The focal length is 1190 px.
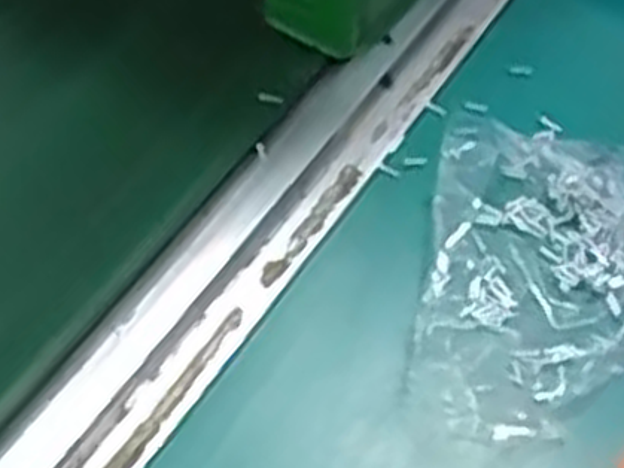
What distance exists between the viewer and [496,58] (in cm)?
52.3

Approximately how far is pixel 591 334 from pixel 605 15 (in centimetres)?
19.1

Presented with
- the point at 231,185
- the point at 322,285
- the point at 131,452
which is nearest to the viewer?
the point at 131,452

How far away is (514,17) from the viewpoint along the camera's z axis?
21.40 inches

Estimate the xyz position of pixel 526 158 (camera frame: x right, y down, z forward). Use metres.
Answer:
(0.085, -0.030, 0.473)

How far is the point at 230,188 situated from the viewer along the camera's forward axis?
1.557 feet

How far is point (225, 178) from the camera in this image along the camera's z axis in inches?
18.77

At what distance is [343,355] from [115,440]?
0.270 ft

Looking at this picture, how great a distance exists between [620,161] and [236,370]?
0.17 m

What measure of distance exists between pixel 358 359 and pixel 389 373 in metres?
0.01

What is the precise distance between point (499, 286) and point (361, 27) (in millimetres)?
137

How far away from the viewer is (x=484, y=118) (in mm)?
486

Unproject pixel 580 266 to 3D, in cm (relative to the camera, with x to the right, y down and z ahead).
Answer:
(9.9, 1.2, 44.2)

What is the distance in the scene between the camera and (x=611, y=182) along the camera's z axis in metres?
0.45

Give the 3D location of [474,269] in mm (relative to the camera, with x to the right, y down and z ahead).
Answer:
(60, 13, 438)

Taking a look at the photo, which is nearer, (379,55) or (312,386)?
(312,386)

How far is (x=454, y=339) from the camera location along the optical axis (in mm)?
415

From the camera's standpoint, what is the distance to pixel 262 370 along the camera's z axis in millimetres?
396

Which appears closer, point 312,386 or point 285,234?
point 312,386

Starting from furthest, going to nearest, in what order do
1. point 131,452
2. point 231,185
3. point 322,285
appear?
point 231,185 > point 322,285 > point 131,452

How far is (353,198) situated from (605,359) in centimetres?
11.3

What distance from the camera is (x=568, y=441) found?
390mm

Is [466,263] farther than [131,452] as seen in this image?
Yes
